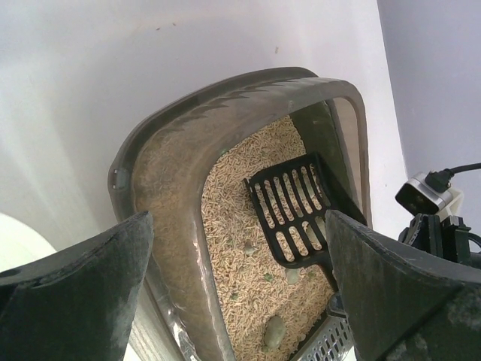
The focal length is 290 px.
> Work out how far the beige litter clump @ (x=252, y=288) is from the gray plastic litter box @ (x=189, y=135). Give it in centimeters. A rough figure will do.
20
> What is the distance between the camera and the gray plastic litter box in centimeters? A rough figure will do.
19
